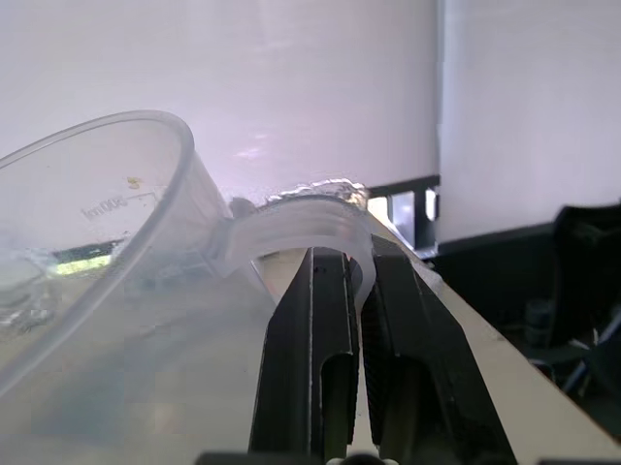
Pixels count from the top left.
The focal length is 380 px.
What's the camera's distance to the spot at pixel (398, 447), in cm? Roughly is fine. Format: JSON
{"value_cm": 7}
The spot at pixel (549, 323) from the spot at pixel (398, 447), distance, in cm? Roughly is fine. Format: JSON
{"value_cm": 94}
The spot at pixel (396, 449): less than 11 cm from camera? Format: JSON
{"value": true}
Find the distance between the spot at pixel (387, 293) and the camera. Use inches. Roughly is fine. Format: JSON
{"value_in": 3}
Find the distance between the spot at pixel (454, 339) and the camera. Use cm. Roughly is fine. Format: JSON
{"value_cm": 6}
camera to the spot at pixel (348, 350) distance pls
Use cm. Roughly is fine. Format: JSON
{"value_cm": 6}
